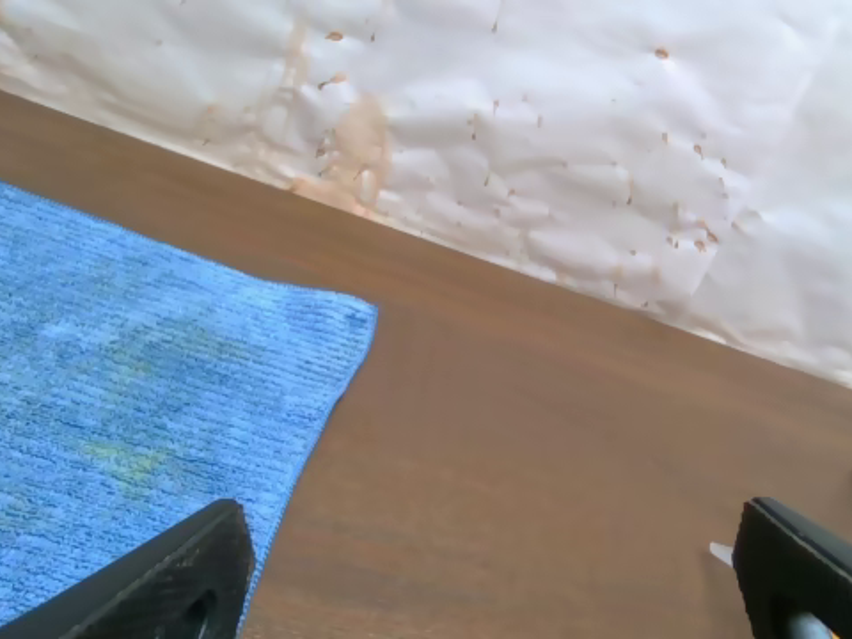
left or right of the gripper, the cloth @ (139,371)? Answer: left
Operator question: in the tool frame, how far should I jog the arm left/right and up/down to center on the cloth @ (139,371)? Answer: 20.4 centimeters left; 9.5 centimeters down
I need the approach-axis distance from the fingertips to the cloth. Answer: 19.2 centimeters
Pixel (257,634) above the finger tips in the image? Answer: no
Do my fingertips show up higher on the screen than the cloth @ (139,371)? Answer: no
